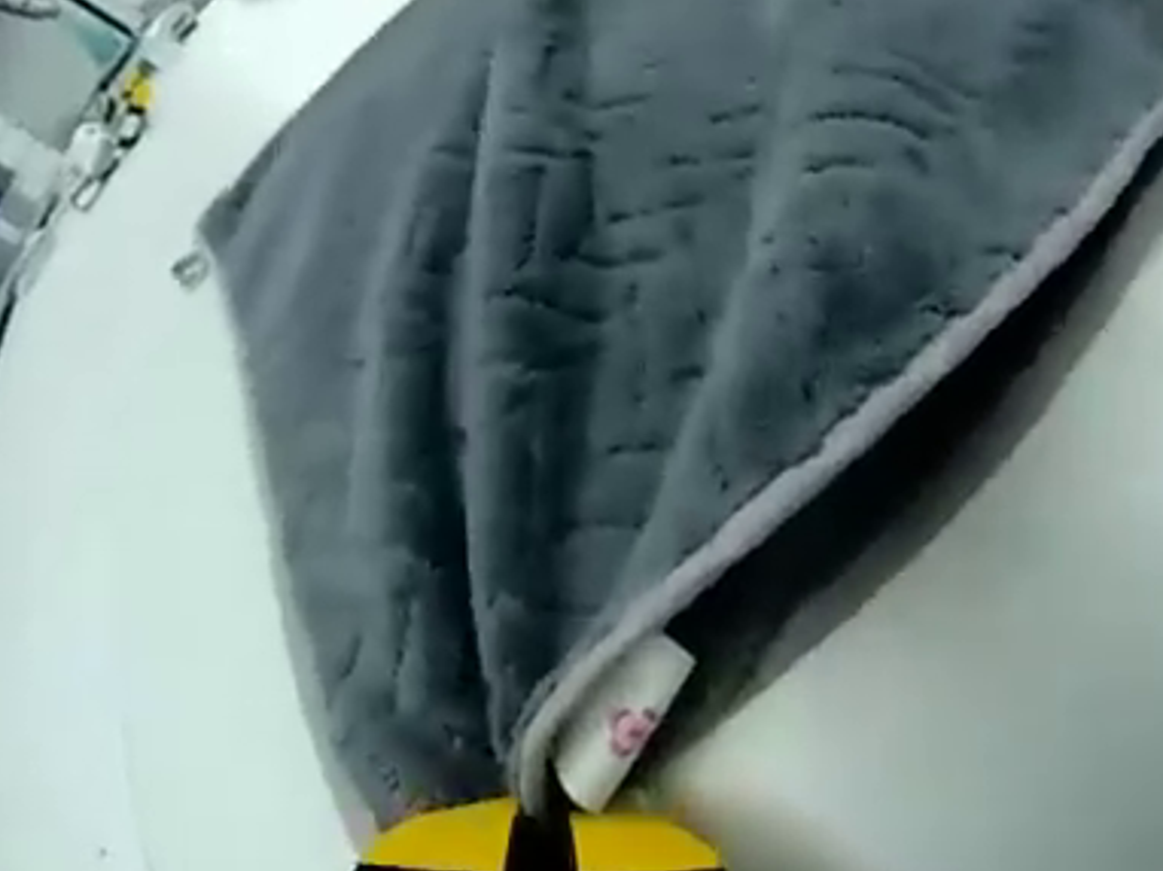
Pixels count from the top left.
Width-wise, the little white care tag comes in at 0.5 inches.
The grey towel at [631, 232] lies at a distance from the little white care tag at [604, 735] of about 3.8 inches.
